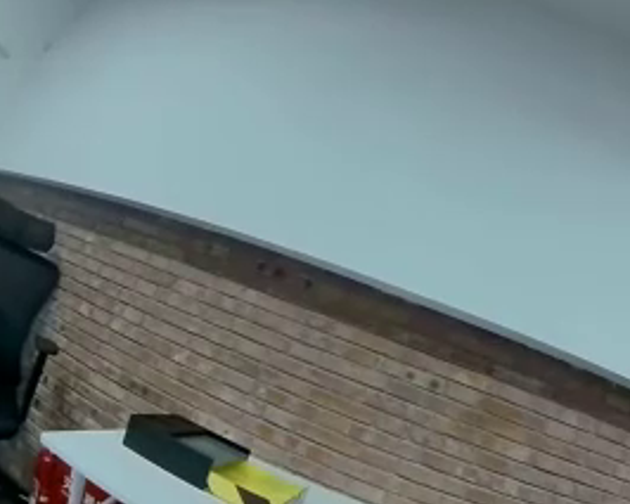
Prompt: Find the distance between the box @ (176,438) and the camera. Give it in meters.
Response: 0.749 m.

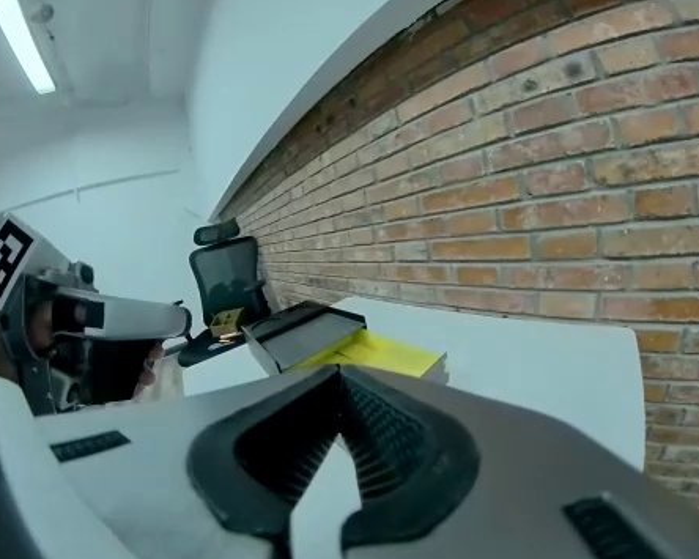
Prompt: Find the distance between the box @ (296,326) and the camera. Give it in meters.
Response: 0.553 m.

